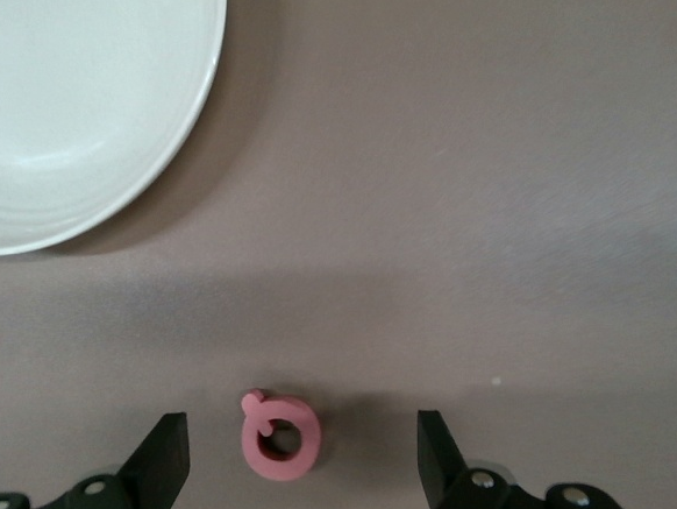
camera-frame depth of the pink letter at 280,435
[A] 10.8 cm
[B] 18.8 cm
B
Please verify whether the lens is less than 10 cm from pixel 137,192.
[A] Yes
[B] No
B
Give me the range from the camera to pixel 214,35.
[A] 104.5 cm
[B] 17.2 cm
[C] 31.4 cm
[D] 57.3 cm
B
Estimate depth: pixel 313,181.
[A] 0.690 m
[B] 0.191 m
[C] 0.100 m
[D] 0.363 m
B
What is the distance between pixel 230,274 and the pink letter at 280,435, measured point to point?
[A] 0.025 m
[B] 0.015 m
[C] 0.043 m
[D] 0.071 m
D
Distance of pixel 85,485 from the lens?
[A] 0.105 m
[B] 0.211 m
A
